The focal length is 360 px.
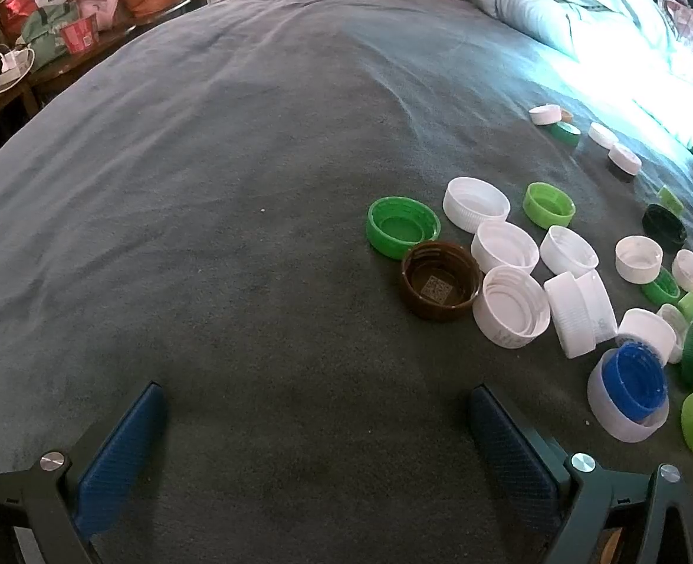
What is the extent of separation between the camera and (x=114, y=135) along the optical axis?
0.195 metres

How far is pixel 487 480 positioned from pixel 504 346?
49 mm

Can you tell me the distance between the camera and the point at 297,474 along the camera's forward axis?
92 millimetres

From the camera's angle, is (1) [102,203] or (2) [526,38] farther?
(2) [526,38]

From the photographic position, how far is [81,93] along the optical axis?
24.4cm

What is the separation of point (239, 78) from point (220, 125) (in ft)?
0.279

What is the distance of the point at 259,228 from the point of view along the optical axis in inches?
5.94

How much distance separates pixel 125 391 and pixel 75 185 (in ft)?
0.459

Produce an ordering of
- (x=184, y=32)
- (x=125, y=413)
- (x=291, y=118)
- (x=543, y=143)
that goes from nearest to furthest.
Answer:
1. (x=125, y=413)
2. (x=291, y=118)
3. (x=543, y=143)
4. (x=184, y=32)

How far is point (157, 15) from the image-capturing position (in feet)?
3.078

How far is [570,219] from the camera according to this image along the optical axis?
16.8 cm

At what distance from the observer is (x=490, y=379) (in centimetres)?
11.5

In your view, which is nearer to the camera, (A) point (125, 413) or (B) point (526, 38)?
(A) point (125, 413)

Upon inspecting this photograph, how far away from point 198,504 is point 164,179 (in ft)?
0.505

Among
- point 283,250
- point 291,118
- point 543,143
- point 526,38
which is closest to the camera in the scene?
point 283,250

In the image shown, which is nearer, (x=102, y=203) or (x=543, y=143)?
(x=102, y=203)

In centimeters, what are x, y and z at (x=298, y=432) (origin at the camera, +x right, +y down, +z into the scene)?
(-1.4, 4.5, 10.0)

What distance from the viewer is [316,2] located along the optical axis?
1.638 ft

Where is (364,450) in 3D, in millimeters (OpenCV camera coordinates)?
(6, 50, 99)

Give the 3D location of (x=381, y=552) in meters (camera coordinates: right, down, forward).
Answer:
(0.011, 0.074, 0.080)

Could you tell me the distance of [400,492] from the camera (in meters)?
0.091

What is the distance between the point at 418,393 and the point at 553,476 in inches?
2.13

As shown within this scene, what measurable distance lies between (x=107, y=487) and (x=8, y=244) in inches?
6.25
